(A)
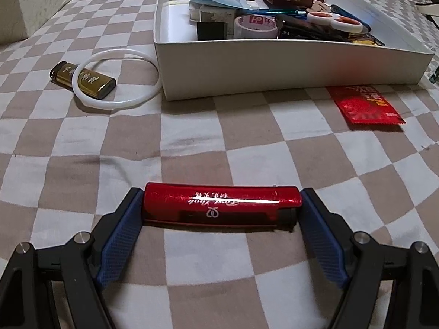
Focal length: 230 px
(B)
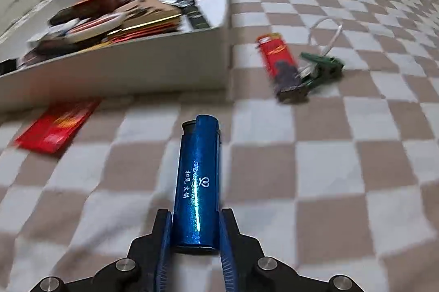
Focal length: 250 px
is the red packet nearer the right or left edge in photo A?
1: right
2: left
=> 1: right
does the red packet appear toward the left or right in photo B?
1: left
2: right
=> 1: left
